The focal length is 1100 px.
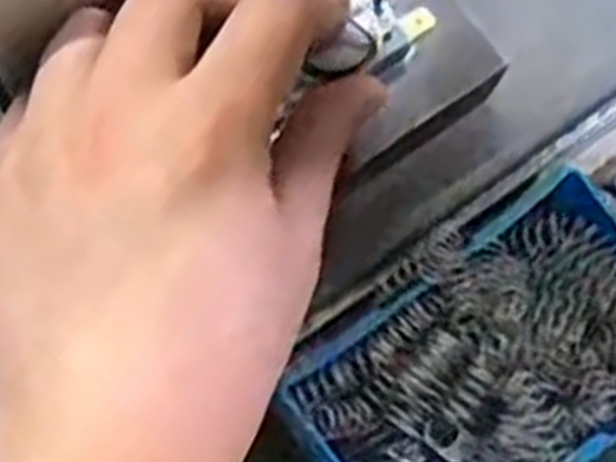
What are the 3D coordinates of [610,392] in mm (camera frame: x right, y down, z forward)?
(84, 45, 320)

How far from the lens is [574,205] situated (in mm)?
341

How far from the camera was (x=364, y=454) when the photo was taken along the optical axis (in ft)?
1.038

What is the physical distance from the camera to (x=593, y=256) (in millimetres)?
332

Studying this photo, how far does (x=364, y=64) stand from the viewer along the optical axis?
0.298 m

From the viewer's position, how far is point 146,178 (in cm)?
23.4

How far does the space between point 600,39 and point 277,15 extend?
5.61 inches

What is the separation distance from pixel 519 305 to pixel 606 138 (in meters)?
0.080

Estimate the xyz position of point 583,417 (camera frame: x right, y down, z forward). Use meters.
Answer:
(0.076, 0.052, 0.317)

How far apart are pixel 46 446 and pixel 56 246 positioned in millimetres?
43

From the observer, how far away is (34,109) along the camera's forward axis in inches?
10.20

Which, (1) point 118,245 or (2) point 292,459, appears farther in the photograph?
(2) point 292,459

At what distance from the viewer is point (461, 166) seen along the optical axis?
1.089 feet

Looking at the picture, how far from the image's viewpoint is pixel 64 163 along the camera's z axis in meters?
0.245

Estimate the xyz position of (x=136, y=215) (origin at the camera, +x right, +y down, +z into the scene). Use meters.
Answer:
(-0.037, -0.003, 0.233)

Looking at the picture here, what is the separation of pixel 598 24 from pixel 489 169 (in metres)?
0.063

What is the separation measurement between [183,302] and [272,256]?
1.02 inches

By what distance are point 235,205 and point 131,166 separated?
0.079ft

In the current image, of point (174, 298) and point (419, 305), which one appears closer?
point (174, 298)

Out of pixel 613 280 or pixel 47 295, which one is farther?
pixel 613 280

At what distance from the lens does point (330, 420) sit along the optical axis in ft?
1.034
